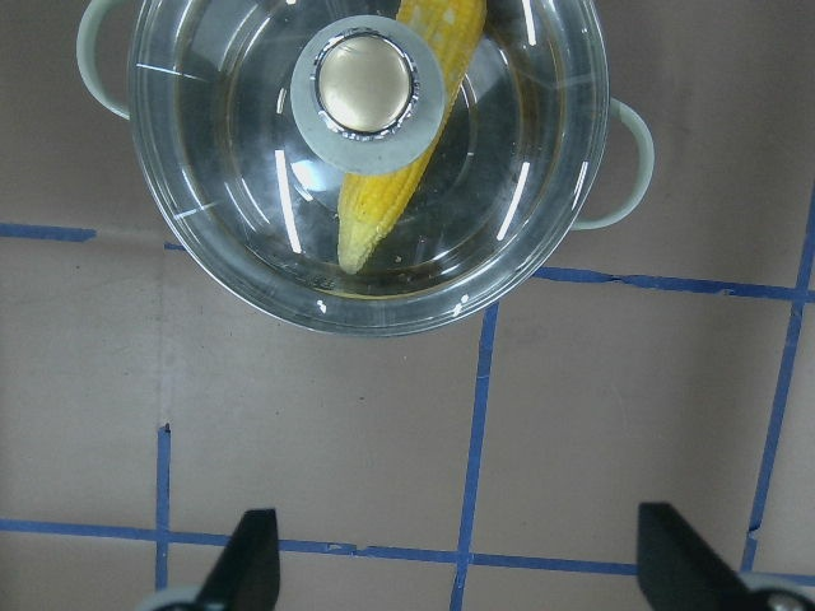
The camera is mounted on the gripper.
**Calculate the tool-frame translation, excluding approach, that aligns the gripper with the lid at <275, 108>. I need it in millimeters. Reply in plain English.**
The in-plane displacement from the gripper axis to the lid at <275, 108> amounts to 101 mm to the left and 161 mm up.

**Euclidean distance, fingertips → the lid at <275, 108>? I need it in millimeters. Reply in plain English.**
The gap between the jaw tips and the lid at <275, 108> is about 314 mm.

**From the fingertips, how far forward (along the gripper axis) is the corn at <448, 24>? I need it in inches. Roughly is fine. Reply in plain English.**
Projected onto the approach axis, the distance from the fingertips to the corn at <448, 24> comes to 8 in.

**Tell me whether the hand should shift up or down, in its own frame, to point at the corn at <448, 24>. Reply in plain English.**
In the tool frame, the vertical direction toward the corn at <448, 24> is up.

